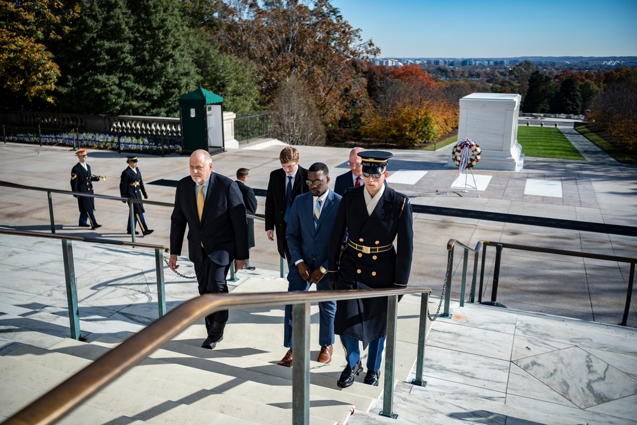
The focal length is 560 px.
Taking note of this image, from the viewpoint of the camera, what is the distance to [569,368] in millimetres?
5160

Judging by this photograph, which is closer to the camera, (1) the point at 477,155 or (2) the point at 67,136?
(1) the point at 477,155

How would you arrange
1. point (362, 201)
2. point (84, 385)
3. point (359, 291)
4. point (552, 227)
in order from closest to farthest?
point (84, 385)
point (359, 291)
point (362, 201)
point (552, 227)

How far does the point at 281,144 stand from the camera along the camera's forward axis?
24.8 meters

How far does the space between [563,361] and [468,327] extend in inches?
46.3

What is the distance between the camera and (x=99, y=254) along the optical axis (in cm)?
826

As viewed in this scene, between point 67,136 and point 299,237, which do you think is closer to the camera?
point 299,237

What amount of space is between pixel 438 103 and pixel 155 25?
2674 centimetres

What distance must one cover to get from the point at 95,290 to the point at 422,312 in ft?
13.4

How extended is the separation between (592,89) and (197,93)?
64.1 metres

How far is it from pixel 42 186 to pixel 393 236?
1324cm

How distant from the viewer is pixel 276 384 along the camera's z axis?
4.15 m

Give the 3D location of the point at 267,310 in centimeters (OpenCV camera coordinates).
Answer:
(-59, 112, 639)

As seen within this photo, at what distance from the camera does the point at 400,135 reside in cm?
3612

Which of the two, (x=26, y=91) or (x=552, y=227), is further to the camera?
(x=26, y=91)

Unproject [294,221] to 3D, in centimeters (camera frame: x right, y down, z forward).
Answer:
(-22, 8, 522)

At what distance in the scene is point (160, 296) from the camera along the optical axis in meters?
5.46

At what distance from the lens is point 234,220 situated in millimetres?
5305

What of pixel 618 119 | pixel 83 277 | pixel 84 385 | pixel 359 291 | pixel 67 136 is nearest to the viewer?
pixel 84 385

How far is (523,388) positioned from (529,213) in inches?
363

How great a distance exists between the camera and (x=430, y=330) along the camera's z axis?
6078mm

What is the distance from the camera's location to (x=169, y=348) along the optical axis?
196 inches

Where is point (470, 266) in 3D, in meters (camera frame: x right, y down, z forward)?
(2.76, 0.97, 10.17)
